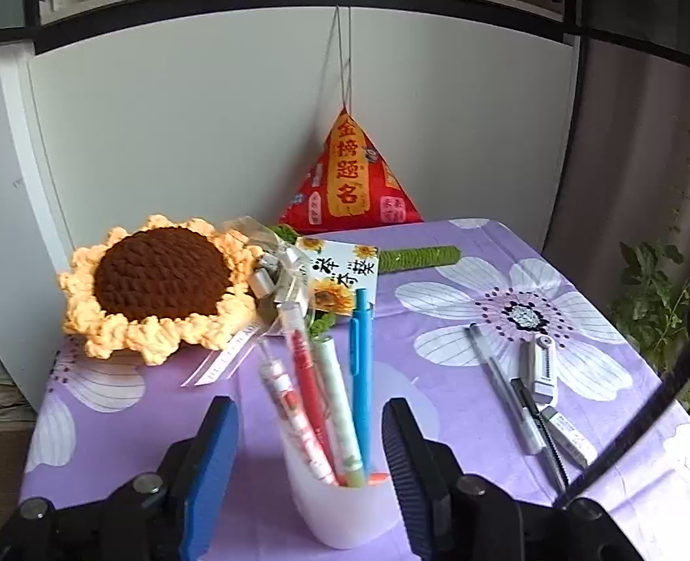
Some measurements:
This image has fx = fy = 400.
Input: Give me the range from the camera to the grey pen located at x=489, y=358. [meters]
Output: 0.340
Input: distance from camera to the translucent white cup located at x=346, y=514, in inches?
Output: 6.6
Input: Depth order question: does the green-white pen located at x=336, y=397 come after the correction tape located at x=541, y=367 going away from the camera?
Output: no
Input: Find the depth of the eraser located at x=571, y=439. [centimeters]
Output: 25.7
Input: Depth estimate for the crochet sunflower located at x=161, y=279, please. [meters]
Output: 0.314
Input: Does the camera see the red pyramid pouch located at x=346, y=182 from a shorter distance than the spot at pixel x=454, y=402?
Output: no
